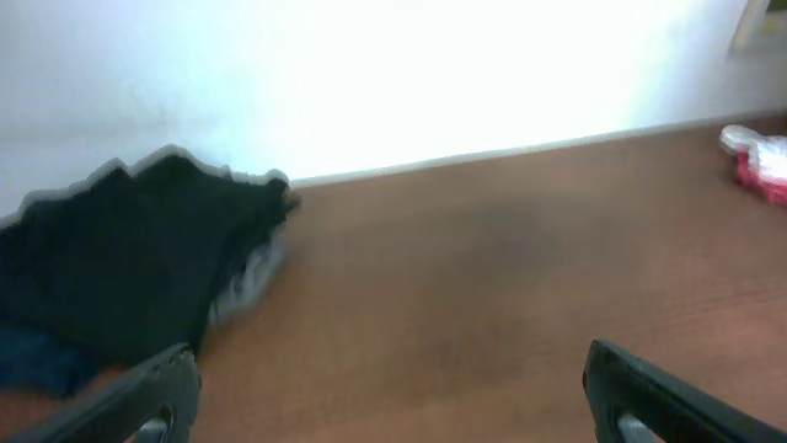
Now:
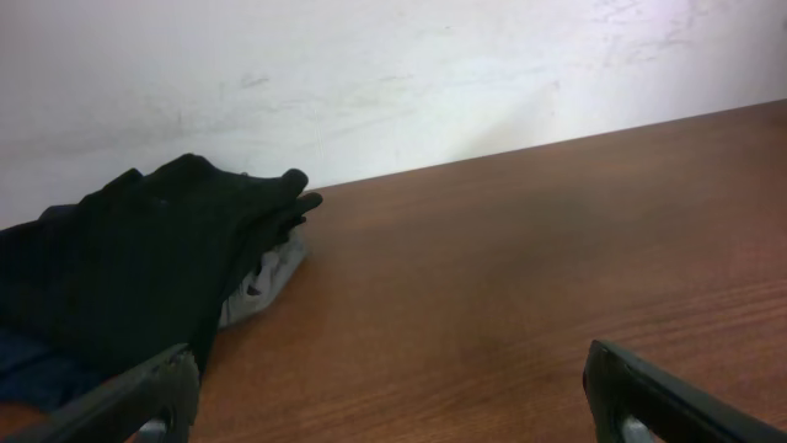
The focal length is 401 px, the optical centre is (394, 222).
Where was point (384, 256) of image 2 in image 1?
[357, 257]
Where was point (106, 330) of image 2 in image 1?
[108, 326]
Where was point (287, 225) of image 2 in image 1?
[268, 226]
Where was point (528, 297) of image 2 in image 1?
[479, 301]
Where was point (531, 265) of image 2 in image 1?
[485, 271]
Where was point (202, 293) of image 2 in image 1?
[195, 294]
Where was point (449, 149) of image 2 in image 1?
[421, 152]
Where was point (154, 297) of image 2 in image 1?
[152, 297]
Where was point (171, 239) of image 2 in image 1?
[164, 242]
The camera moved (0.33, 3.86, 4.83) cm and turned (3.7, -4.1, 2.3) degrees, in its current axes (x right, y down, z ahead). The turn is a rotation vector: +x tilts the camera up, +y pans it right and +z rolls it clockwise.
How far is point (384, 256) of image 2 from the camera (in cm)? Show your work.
In image 1: (357, 257)
Lens distortion: small
With the camera's turn undone = (357, 257) rotated by (-3.7, 4.1, -2.3) degrees = (388, 284)
Disparity in y = 284 - 256 = 28 px
Pixels from centre = 284 - 222 = 62 px
Depth = (focal length · move down - pixels from centre · move ahead) / disparity = (401 · 3.86 - 62 · 4.83) / 28 = (1547.86 - 299.46) / 28 = 1248.4 / 28 = 44.6 cm
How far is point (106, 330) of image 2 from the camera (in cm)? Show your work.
In image 1: (108, 326)
Lens distortion: small
With the camera's turn undone = (108, 326) rotated by (-3.7, 4.1, -2.3) degrees = (149, 359)
Disparity in x = 149 - 106 = 43 px
Pixels from centre = 149 - 394 = -245 px
Depth = (focal length · move right - pixels from centre · move ahead) / disparity = (401 · 0.33 - (-245) · 4.83) / 43 = (132.33 - (-1183.35)) / 43 = 1315.68 / 43 = 30.6 cm
